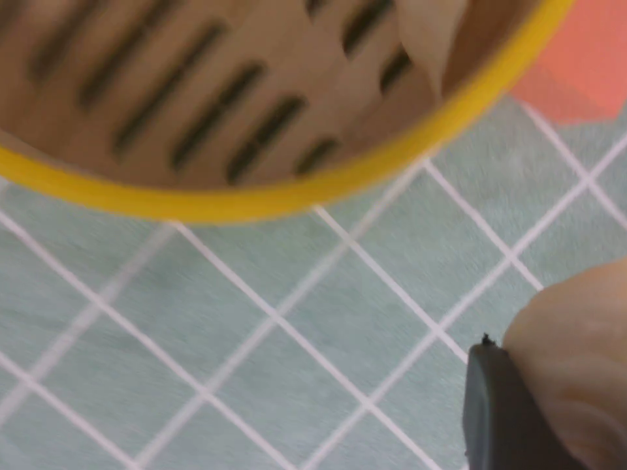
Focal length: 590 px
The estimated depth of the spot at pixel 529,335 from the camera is 10.2 cm.
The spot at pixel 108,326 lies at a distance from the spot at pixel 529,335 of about 15.9 cm.
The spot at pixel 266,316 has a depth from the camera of 22.0 cm.
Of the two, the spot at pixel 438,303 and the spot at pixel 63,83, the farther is the spot at pixel 438,303.
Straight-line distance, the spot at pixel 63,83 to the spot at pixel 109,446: 13.3 cm.
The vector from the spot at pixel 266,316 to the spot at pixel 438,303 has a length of 6.6 cm.
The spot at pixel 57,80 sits 17.3 cm from the camera.
